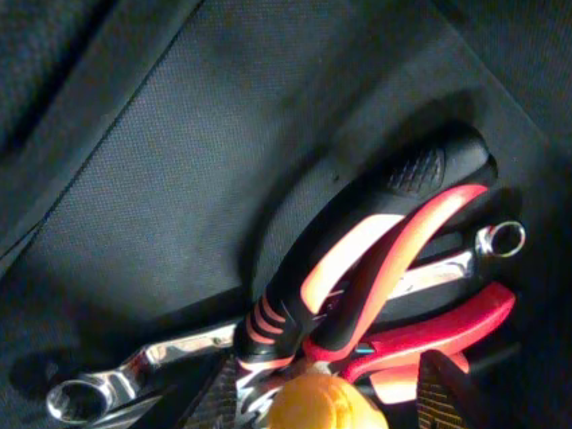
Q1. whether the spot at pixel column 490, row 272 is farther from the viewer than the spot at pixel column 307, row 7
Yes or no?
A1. Yes

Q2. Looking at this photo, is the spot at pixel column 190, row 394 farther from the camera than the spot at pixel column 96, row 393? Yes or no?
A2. No

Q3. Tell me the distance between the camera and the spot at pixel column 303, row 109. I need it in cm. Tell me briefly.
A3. Approximately 13.0 centimeters.

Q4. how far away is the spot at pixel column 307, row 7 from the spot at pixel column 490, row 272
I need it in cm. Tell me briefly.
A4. I'd say 11.5 centimeters.

